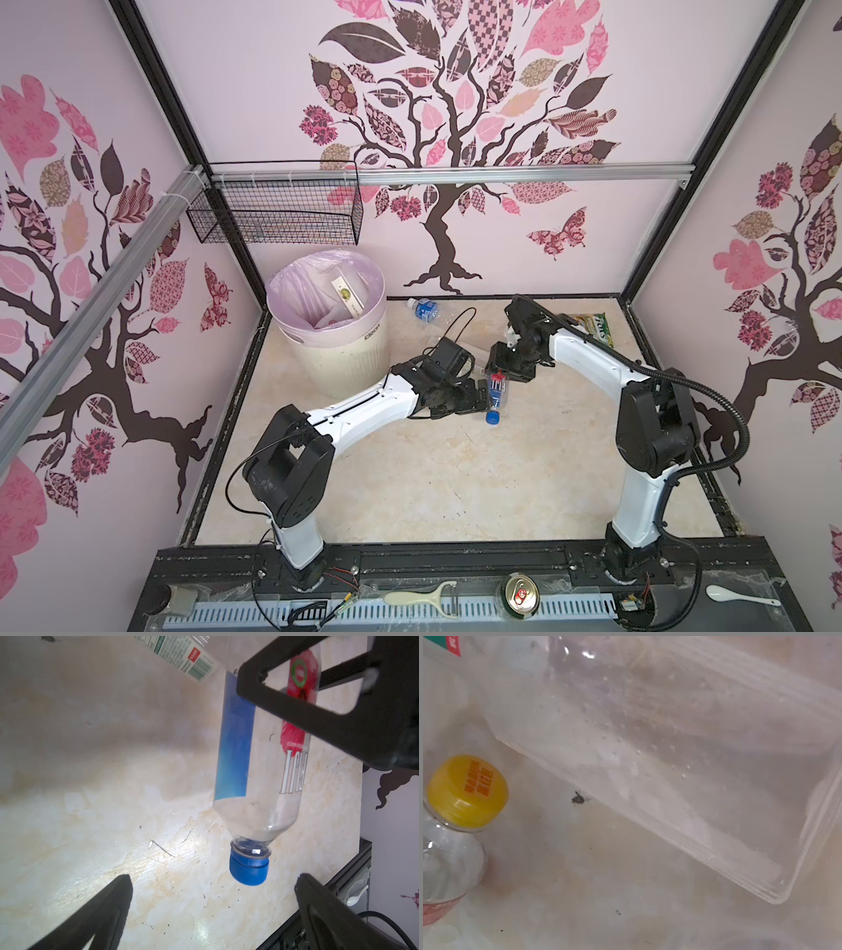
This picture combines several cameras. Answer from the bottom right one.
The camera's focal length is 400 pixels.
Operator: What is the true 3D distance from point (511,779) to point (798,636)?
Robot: 17.0 cm
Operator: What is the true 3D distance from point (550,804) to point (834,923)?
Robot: 15.9 cm
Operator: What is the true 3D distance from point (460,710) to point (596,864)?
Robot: 11.5 cm
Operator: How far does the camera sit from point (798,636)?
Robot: 15.1 cm
